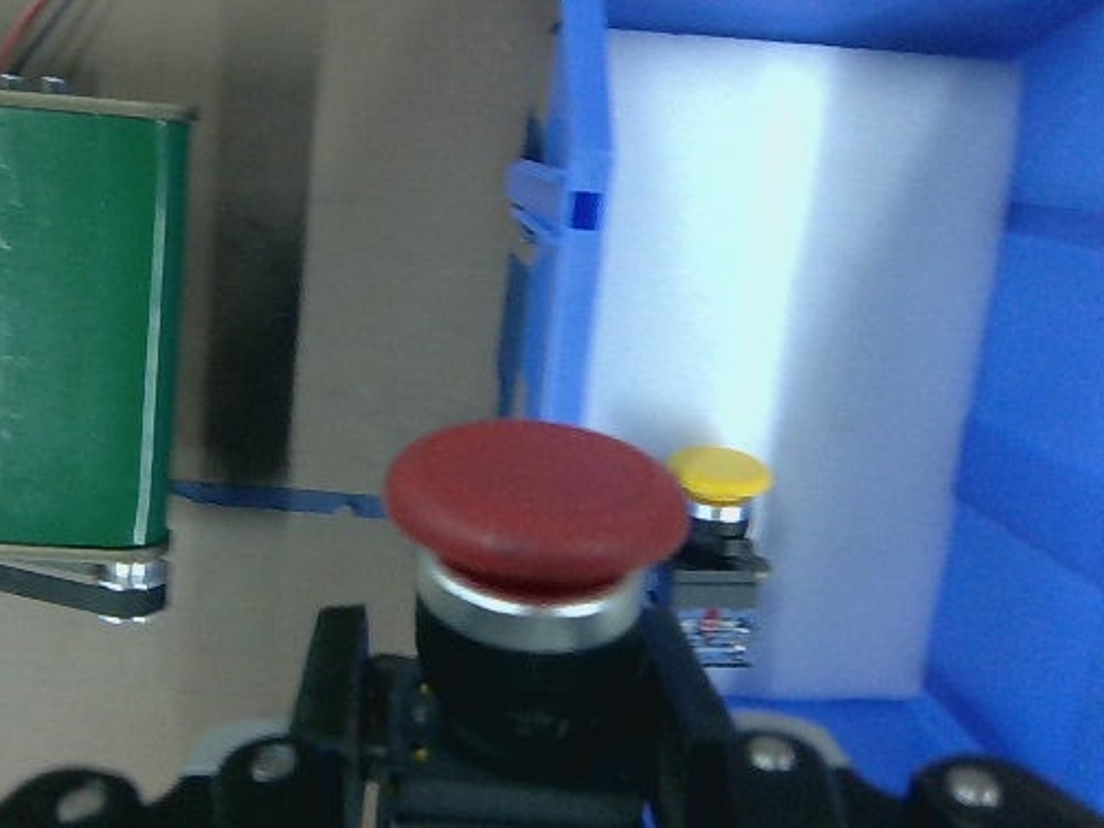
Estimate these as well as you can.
If the yellow-capped button seen at <714, 475> stays put and the red-capped button seen at <534, 508> is nudged sideways toward it, is the red-capped button seen at <534, 508> nudged right or left?

right

Suppose the yellow-capped button seen at <714, 475> leans over sideways onto the red-capped button seen at <534, 508>. Which side of the yellow-capped button seen at <714, 475> should be propped, right or left, camera's view?

left

If the yellow-capped button seen at <714, 475> were picked up and set down right beside the red-capped button seen at <534, 508>, would it have moved mostly away from the camera or toward the camera?

toward the camera

If I tell someone to run a cable straight from the camera to one object, which needs less cable, the yellow-capped button seen at <714, 475> or the red-capped button seen at <534, 508>?

the red-capped button

